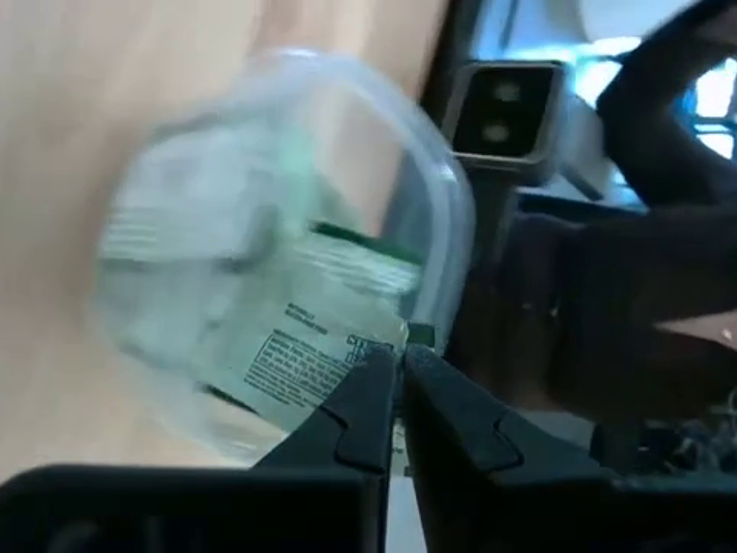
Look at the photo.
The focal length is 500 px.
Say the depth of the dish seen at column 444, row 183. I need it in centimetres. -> About 12.8 centimetres from the camera.
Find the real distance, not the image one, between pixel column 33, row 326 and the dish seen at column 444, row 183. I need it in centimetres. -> Straight line: 10.3 centimetres.
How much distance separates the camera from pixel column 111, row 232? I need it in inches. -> 4.1 inches.
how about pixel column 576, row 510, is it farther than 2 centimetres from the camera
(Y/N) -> Y
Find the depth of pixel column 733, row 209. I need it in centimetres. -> Somewhere near 52.2 centimetres.
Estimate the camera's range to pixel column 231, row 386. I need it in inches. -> Depth: 4.1 inches.
